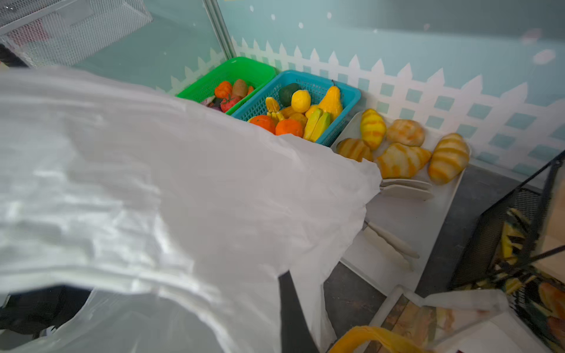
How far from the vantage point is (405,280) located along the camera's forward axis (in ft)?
1.109

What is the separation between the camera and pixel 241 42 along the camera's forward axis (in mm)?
729

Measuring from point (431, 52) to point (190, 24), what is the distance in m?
0.694

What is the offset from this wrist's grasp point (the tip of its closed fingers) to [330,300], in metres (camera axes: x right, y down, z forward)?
(0.096, 0.169, 0.259)

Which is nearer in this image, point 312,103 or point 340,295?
point 340,295

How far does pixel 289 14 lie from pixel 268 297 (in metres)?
0.630

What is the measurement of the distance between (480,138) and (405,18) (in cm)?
29.2

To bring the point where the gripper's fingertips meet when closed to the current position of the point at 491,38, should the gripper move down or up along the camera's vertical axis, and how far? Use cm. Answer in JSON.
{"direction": "up", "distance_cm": 25.1}

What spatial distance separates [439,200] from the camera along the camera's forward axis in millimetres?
401

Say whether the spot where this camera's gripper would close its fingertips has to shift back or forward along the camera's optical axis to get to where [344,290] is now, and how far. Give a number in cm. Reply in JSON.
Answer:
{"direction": "forward", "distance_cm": 26.4}

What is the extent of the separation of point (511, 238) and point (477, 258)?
0.060 metres

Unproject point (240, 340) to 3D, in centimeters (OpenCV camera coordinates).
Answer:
(-1.5, 6.3, 7.7)

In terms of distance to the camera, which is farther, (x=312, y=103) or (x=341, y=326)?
(x=312, y=103)

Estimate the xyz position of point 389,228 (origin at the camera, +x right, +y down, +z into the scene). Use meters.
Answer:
(0.222, 0.111, 0.393)

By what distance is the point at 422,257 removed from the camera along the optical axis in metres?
0.349

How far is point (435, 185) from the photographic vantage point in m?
0.418

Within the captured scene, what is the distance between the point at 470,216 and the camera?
37.9cm

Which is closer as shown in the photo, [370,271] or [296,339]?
[296,339]

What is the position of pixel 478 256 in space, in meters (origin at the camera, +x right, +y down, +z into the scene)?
(0.302, 0.124, 0.297)

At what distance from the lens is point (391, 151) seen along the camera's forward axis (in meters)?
0.440

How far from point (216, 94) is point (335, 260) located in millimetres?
723

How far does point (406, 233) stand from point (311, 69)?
481 millimetres

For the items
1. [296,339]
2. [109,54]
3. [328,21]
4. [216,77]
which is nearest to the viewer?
[296,339]

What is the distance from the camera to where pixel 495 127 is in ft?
1.307

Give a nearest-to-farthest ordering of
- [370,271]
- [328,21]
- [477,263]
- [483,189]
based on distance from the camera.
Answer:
[477,263], [370,271], [483,189], [328,21]

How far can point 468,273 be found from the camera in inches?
11.69

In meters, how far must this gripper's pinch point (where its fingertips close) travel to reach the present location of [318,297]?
0.035
